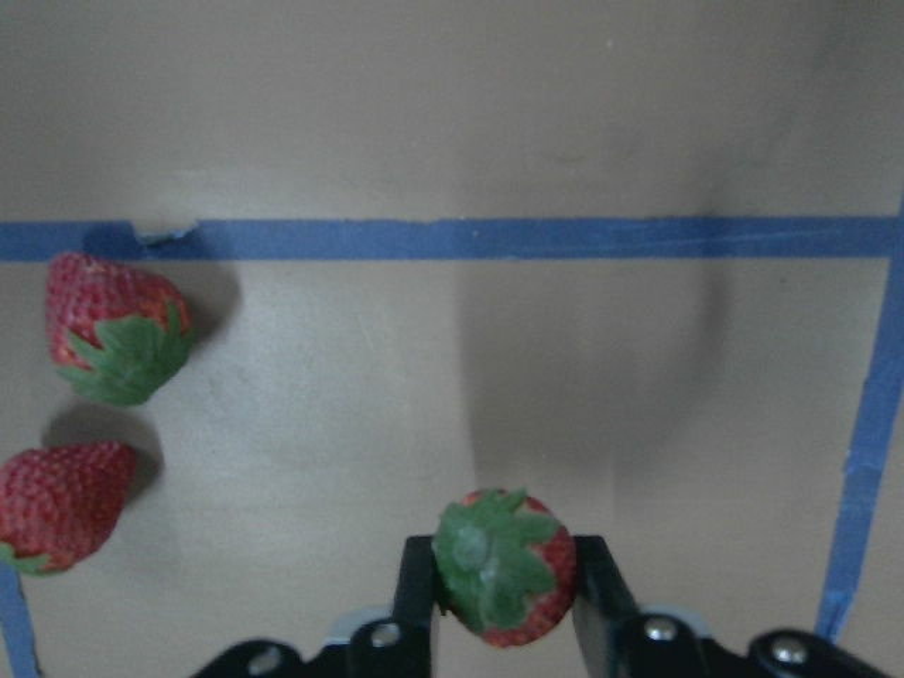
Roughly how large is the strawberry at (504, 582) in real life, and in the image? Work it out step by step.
Actual span ≈ 3.0 cm
Edge pixels: (504, 490), (504, 646)
Apparent span = 646 − 490 = 156 px
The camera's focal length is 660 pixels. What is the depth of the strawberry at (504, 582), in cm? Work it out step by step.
Depth = focal length × actual span / apparent span = 660 × 3.0 / 156 = 12.7 cm
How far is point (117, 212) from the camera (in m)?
0.159
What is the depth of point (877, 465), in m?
0.174
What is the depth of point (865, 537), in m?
0.181
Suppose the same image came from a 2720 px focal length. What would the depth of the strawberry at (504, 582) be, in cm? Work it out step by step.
Depth = focal length × actual span / apparent span = 2720 × 3.0 / 156 = 52.3 cm
